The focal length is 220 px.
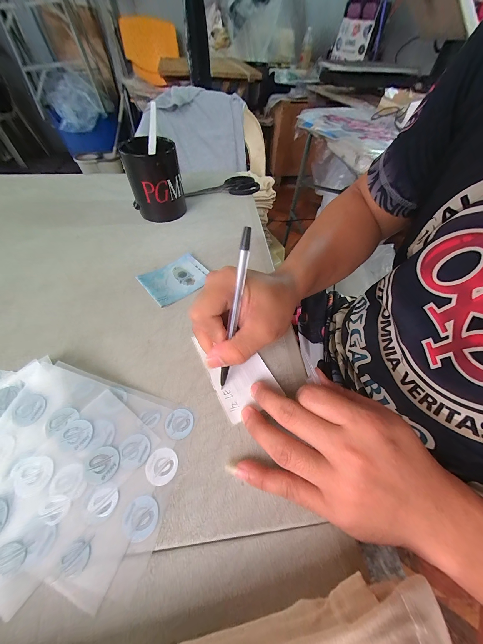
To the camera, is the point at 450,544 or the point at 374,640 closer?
the point at 374,640

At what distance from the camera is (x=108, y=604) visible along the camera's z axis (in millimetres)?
134

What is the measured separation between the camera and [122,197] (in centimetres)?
42.7

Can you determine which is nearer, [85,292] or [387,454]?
[387,454]

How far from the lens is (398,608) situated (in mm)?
116

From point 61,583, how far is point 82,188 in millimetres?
556

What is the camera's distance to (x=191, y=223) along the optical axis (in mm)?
383

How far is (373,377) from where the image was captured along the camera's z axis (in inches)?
11.50

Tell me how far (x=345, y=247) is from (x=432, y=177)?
9.6 centimetres

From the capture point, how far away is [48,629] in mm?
128

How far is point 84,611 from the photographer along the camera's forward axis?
13.2 centimetres

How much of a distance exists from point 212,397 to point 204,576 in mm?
113

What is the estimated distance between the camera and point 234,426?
0.193 metres

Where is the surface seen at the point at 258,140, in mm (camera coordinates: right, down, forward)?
(62, -672, 819)

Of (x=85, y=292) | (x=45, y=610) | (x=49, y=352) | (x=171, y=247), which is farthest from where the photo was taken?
(x=171, y=247)

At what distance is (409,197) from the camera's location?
0.827 feet

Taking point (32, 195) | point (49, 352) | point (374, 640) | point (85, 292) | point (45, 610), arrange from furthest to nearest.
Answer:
point (32, 195)
point (85, 292)
point (49, 352)
point (45, 610)
point (374, 640)

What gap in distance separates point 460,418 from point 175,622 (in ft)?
0.872

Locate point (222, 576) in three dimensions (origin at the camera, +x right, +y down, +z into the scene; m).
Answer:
(-0.012, 0.164, 0.143)

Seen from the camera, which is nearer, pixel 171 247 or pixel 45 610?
pixel 45 610

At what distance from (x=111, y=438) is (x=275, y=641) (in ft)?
0.515

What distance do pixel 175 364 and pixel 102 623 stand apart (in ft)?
0.541

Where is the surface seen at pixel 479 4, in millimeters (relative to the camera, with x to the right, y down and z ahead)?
(1397, -1864, 1295)
